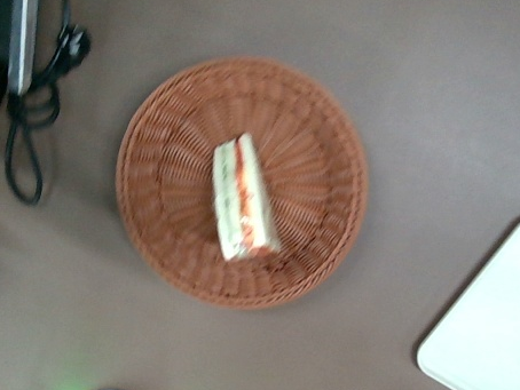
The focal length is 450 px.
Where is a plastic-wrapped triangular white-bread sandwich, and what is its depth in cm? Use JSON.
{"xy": [246, 230], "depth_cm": 47.1}
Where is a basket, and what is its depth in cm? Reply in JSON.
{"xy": [218, 100], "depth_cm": 53.4}
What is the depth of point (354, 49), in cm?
51.9
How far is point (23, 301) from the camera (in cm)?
64.0
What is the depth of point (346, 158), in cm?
51.2
